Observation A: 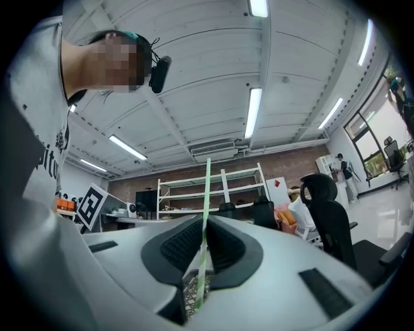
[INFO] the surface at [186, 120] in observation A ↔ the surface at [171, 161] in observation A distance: 1.76 m
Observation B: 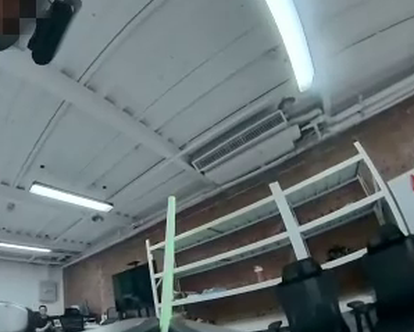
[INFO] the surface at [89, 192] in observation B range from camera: 2.64 m
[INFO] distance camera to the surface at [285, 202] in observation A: 1.70 m
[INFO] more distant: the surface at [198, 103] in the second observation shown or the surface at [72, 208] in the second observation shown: the surface at [72, 208] in the second observation shown
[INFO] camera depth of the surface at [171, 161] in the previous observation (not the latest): 3.22 m
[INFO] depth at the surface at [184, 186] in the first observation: 2.85 m
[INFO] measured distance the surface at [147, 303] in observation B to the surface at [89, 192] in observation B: 1.81 m
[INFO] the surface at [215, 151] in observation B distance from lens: 2.43 m
